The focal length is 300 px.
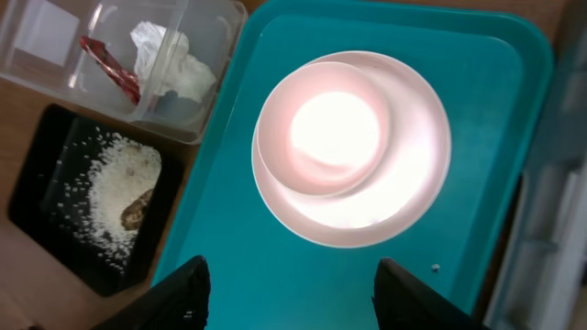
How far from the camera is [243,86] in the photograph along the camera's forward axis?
362 mm

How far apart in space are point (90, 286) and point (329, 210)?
304 mm

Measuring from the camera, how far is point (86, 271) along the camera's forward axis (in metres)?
0.393

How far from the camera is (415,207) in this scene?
25.1 centimetres

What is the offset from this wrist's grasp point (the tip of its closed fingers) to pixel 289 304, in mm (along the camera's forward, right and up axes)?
(202, -1, -107)

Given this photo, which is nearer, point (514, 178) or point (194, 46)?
point (514, 178)

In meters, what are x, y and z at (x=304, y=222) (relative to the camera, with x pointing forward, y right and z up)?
(0.293, 0.014, -0.058)

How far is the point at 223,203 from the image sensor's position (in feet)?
1.138

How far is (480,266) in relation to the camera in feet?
0.755

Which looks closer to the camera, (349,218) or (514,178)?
(514,178)

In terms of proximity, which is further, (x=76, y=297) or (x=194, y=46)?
(x=76, y=297)

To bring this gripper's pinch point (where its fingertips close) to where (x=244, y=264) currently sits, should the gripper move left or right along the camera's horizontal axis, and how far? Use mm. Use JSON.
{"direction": "left", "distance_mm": 50}

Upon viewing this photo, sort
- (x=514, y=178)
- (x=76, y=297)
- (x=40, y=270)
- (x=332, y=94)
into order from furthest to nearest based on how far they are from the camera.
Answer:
(x=40, y=270) > (x=76, y=297) > (x=332, y=94) > (x=514, y=178)

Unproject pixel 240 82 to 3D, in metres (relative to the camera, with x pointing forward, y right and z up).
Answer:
(0.363, -0.061, 0.098)

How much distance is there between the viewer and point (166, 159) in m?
0.352

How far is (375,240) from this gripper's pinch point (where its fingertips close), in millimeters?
177

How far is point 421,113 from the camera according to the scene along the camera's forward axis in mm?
265

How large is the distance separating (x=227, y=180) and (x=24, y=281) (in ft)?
1.344

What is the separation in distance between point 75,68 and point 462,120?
0.569m

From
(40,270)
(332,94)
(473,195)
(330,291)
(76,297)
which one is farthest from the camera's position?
(40,270)

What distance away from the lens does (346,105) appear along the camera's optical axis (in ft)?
0.991

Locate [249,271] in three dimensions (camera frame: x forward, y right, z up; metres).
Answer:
(0.320, -0.044, -0.116)

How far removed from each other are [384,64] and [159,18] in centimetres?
34.6

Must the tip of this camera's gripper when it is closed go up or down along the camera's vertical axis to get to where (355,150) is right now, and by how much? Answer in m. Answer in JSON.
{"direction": "up", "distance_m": 0.047}

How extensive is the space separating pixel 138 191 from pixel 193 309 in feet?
1.169

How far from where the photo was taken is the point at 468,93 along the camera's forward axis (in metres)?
0.265

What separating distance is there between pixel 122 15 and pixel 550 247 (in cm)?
59.1
